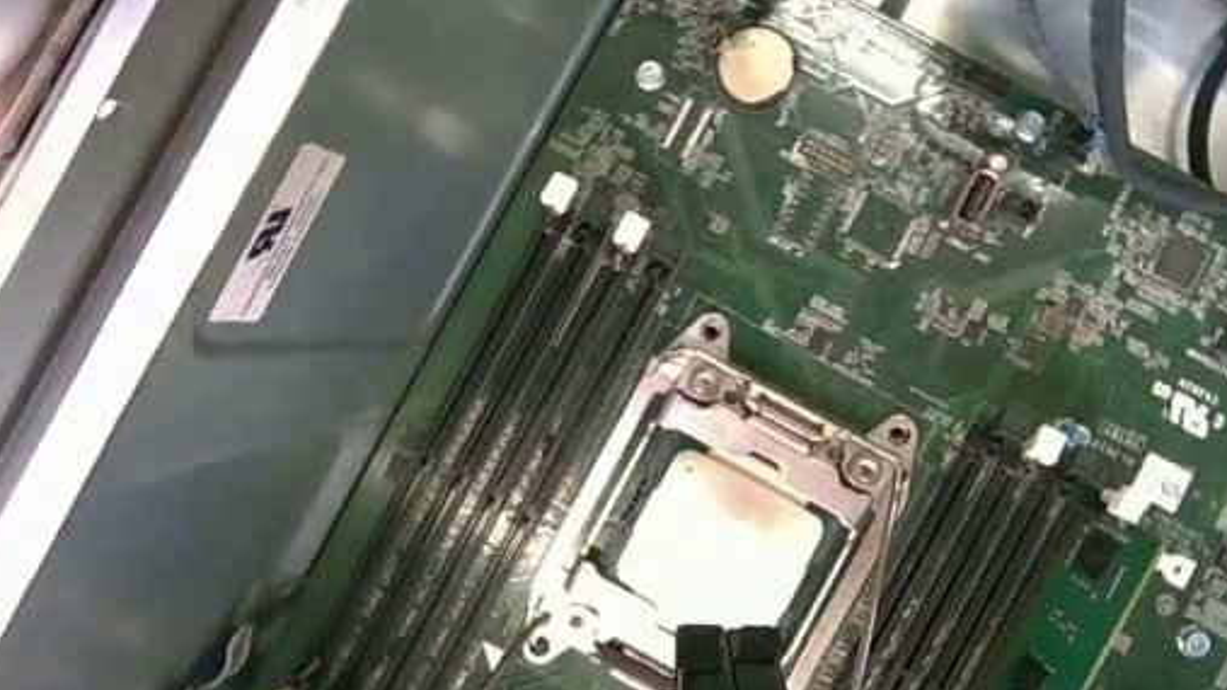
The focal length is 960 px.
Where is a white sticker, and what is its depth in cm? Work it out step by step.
Position in the image: (279, 236)
Edge pixels: (230, 323), (325, 149)
Span in pixels = sqrt((325 - 230)^2 + (323 - 149)^2) = 198 px
True span: about 3.0 cm
Distance from the camera = focal length * true span / span in pixels = 960 * 3.0 / 198 = 14.5 cm
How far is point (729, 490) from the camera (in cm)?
24.3
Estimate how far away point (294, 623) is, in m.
0.252
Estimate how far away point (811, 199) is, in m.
0.253
